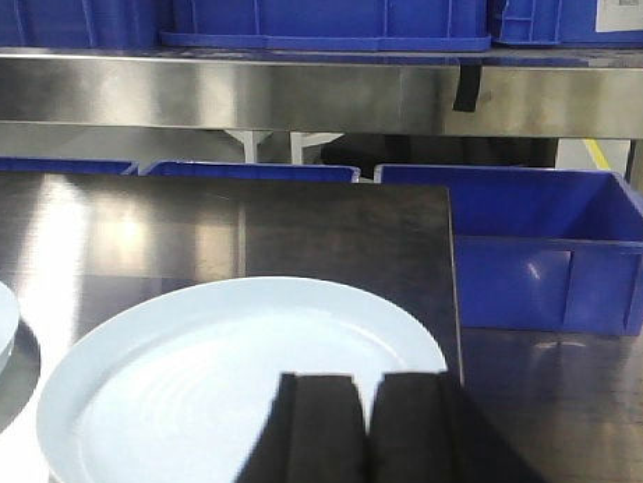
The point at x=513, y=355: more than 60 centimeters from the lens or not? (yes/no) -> Yes.
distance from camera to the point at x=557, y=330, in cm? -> Looks like 111.1 centimeters.
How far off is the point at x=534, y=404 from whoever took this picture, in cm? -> It's 101.0 centimeters away.
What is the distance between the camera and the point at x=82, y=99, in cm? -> The camera is 57.8 centimeters from the point at x=82, y=99.
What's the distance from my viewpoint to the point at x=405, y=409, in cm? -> I'd say 10.1 centimeters.
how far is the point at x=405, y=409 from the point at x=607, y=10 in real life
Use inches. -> roughly 29.1 inches
